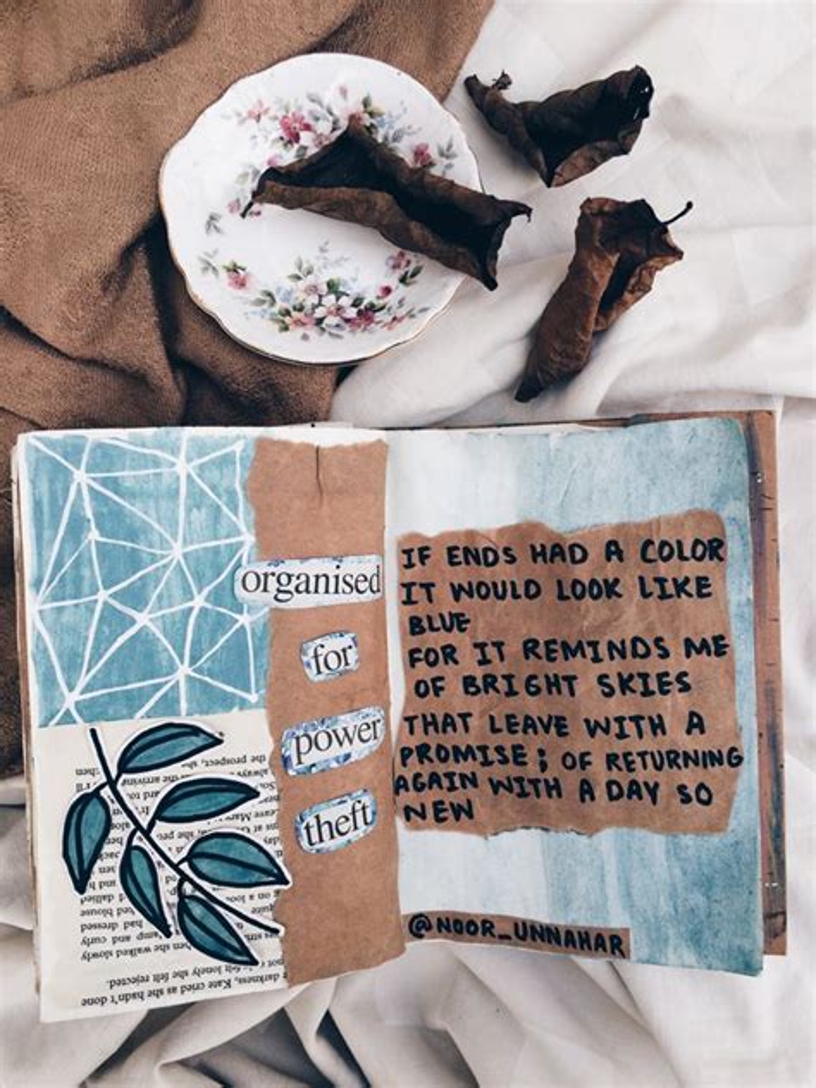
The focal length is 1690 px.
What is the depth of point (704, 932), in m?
0.676
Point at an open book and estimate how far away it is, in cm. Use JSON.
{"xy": [398, 698], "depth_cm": 68.1}
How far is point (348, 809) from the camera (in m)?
0.671
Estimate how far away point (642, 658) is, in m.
0.672
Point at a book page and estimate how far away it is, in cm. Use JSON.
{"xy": [204, 711], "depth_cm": 65.6}
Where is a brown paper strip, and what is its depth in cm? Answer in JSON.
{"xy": [362, 868], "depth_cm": 67.5}
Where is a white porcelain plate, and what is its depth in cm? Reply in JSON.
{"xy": [305, 250], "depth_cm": 72.8}
